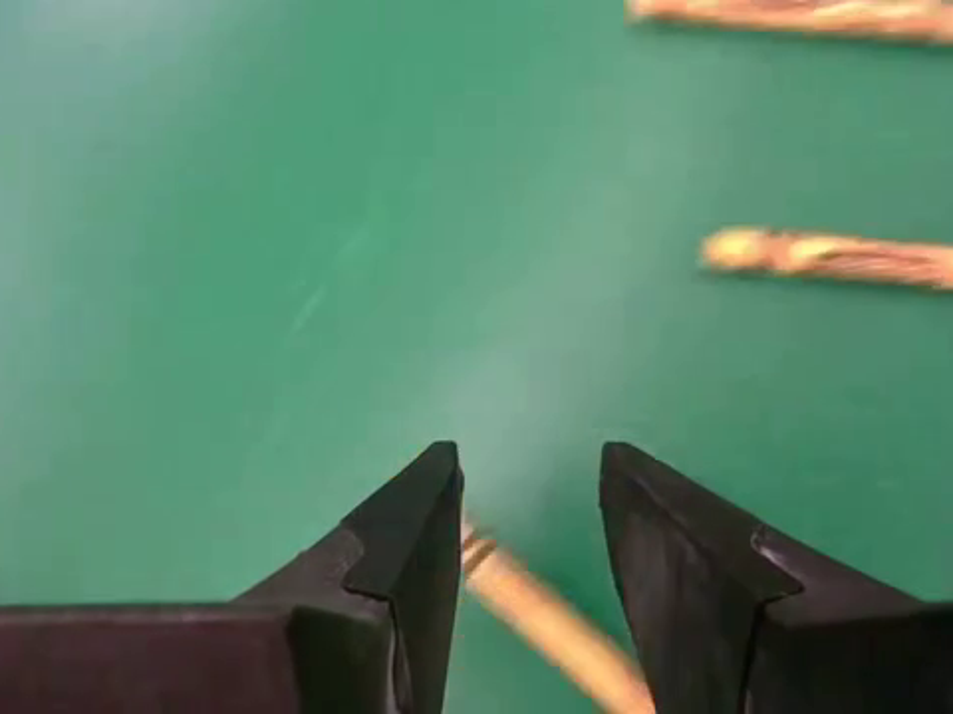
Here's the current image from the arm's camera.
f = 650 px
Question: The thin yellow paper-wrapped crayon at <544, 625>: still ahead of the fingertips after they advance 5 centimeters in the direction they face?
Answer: No

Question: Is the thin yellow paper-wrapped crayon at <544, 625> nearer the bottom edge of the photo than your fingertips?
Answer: Yes

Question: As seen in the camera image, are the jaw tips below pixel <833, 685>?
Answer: No

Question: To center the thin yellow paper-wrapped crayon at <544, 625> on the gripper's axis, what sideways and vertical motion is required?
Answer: Right by 0.7 centimeters and down by 5.5 centimeters

